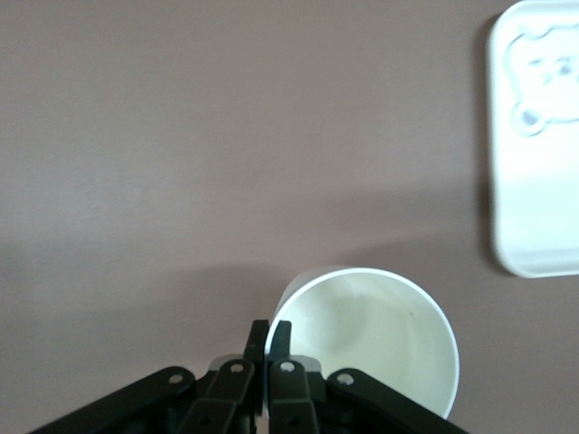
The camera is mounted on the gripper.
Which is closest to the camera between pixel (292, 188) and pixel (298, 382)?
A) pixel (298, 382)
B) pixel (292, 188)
A)
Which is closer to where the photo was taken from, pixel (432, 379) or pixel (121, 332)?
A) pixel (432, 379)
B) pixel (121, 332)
A)
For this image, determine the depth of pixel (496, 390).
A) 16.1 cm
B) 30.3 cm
B)
